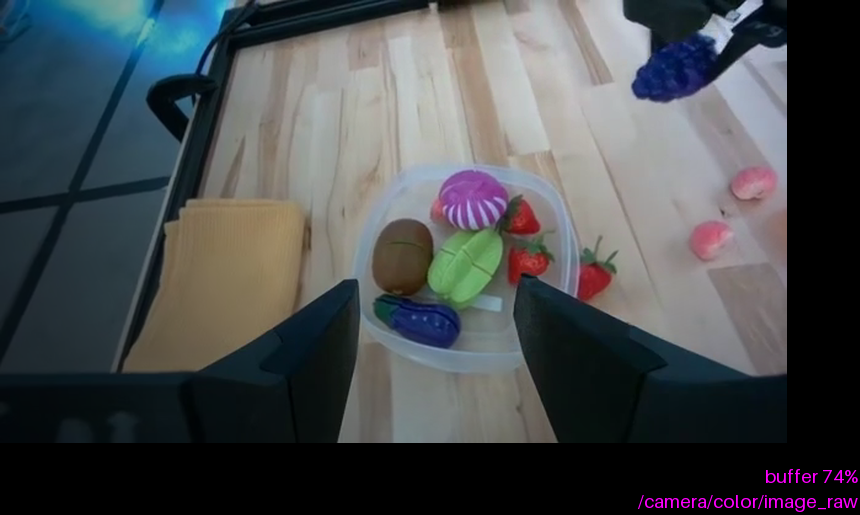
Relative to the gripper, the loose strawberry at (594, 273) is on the right.
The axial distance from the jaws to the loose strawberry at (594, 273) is eighteen centimetres.
